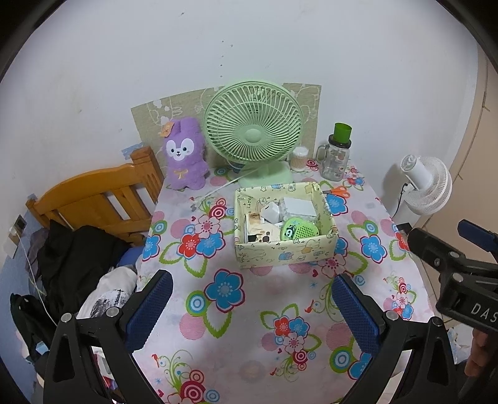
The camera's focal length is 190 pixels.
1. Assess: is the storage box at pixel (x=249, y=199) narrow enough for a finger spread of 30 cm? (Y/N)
Y
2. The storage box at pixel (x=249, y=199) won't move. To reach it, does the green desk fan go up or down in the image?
down
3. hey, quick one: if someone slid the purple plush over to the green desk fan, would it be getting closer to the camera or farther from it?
closer
